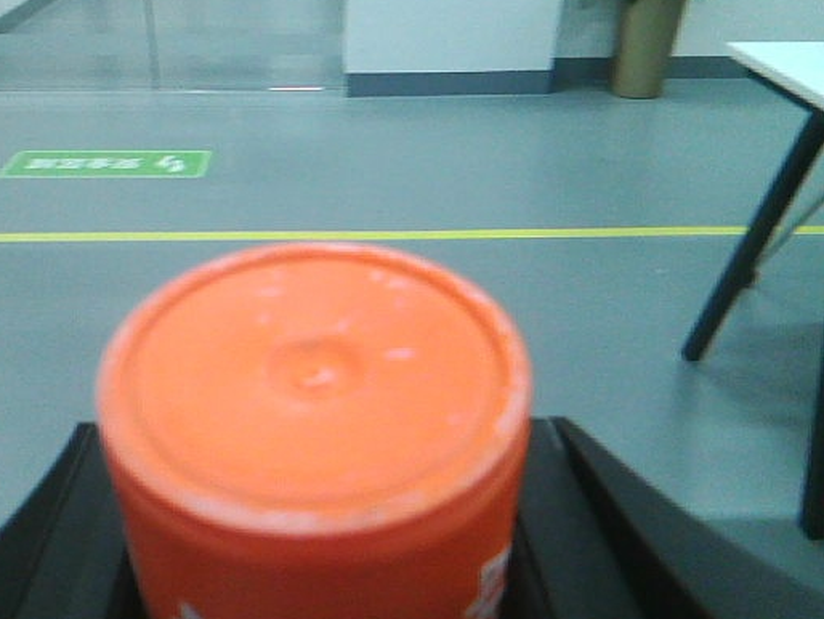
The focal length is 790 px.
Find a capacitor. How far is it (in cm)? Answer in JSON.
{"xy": [313, 380], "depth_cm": 8.3}
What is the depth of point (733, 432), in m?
1.586
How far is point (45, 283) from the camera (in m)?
2.158
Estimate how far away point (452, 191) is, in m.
2.657
